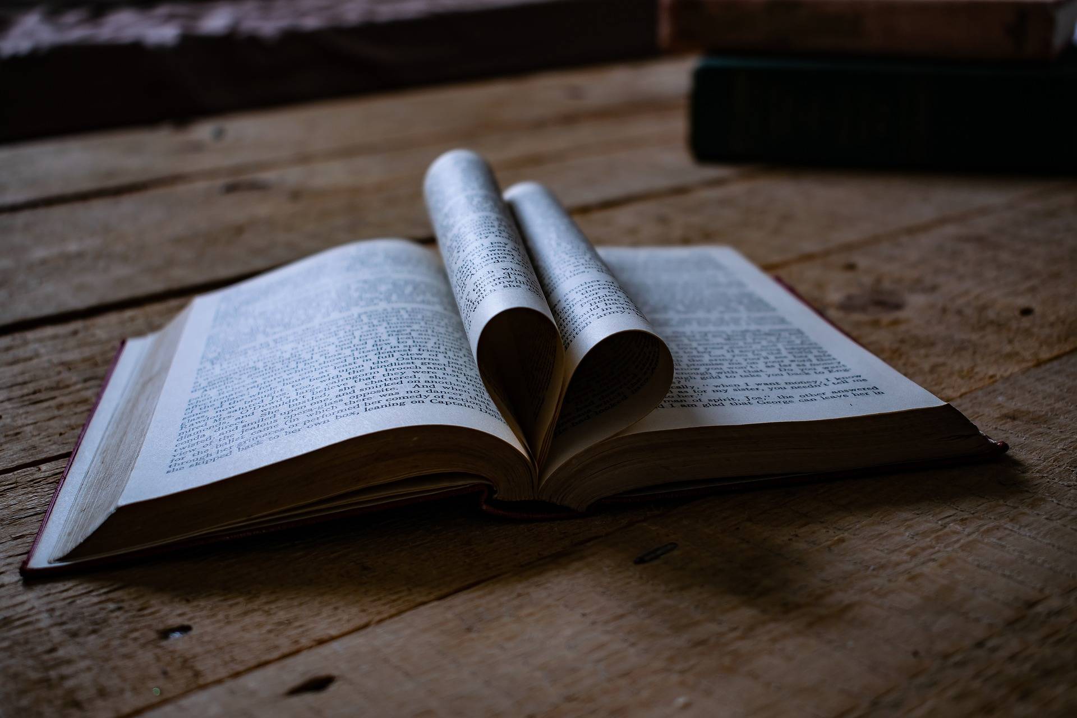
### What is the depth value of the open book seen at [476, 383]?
Looks like 13.7 inches.

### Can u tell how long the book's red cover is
It's 10.4 inches long.

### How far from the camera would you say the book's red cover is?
13.1 inches, roughly.

